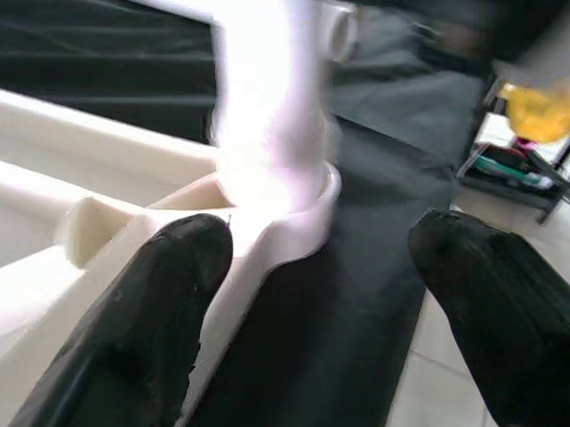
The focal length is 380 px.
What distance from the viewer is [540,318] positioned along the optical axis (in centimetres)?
6.0

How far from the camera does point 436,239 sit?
0.09 meters

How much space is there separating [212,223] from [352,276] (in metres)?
0.17

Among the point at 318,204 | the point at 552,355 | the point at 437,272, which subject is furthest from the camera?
the point at 318,204

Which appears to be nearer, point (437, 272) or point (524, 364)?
point (524, 364)

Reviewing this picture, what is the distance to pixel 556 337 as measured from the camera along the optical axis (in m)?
0.06

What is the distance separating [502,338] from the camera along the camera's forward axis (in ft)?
0.22

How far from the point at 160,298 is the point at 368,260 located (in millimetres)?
204

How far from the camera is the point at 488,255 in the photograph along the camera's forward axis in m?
0.07

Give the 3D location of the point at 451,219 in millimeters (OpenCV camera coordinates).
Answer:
(39, 2, 88)

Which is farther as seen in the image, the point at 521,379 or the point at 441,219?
the point at 441,219

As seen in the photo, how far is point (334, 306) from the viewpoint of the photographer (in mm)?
228

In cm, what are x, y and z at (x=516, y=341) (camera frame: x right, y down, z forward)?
(4.0, 2.2, 6.4)

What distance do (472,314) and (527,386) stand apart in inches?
0.62

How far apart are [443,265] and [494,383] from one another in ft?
0.09

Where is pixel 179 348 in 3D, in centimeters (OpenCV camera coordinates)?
(-2.0, 2.6, 7.1)

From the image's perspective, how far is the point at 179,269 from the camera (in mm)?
74

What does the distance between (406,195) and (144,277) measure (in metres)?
0.27

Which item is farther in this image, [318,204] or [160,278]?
[318,204]

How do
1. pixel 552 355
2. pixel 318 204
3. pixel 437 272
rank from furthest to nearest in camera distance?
pixel 318 204 > pixel 437 272 > pixel 552 355

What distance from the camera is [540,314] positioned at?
0.06m

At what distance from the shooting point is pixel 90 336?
0.06m
